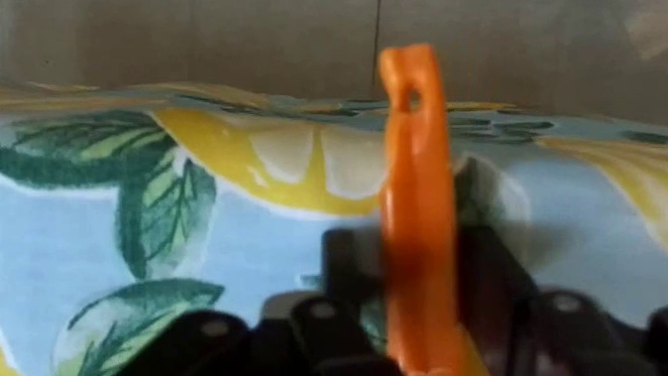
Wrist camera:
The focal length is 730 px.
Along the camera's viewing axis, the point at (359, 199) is 17.3cm out.
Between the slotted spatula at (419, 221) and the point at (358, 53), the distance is 76.4cm.
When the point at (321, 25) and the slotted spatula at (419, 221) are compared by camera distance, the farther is the point at (321, 25).
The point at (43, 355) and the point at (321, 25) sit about 77.6cm from each other.
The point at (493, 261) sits 15.5cm from the camera.
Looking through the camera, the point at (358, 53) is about 91.2cm away.
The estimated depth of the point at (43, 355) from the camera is 16.8cm.
